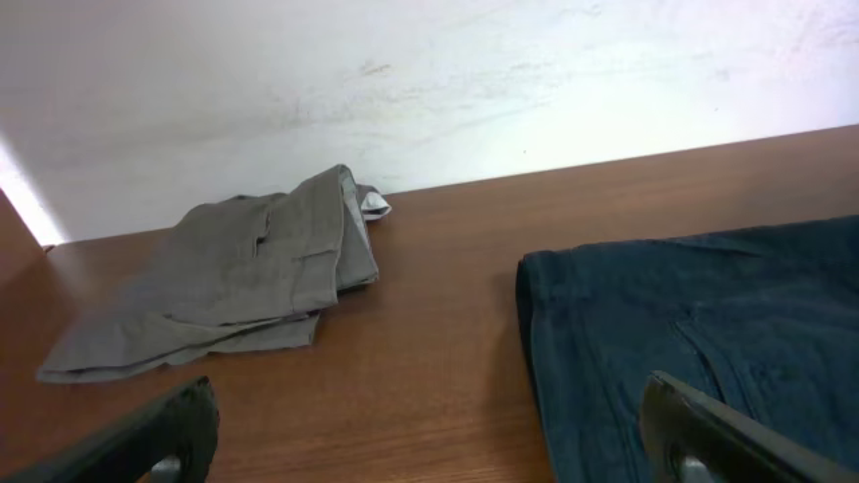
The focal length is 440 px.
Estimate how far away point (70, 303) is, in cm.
49.0
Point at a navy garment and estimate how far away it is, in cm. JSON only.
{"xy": [722, 309], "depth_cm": 31.0}
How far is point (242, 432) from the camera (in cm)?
30.2
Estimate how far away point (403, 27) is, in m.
0.528
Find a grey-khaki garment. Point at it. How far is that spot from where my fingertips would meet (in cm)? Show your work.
Where the fingertips would meet: at (426, 396), depth ≈ 9.5 cm
Grey-khaki garment: at (258, 256), depth ≈ 43.7 cm
Forward = object depth - fingertip depth = 43.7 - 9.5 = 34.2 cm
Right of the fingertips ≈ -17.3 cm
Down from the fingertips ≈ -1.9 cm
Distance = sqrt(forward^2 + right^2 + down^2) = sqrt(34.2^2 + (-17.3)^2 + (-1.9)^2) = 38.4 cm
